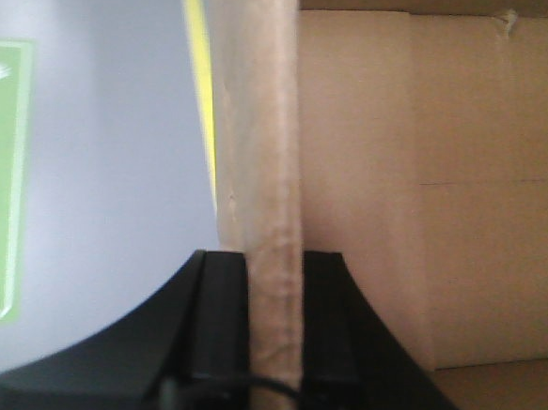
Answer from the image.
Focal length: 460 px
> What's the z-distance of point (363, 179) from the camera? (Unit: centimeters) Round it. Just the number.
33
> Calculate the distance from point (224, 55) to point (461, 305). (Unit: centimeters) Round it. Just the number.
26
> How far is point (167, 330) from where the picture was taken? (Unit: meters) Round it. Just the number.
0.08
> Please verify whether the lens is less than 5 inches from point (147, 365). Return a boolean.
True
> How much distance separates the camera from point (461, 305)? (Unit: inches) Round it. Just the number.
13
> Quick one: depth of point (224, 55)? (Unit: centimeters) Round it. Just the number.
18
